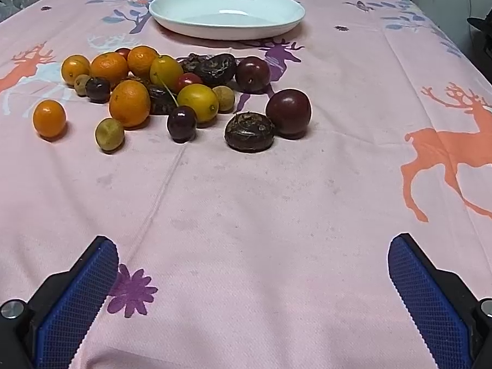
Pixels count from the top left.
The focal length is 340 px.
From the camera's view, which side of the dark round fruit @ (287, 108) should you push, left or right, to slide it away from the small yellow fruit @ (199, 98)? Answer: left
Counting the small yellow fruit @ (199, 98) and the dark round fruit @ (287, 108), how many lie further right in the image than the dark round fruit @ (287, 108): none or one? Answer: none
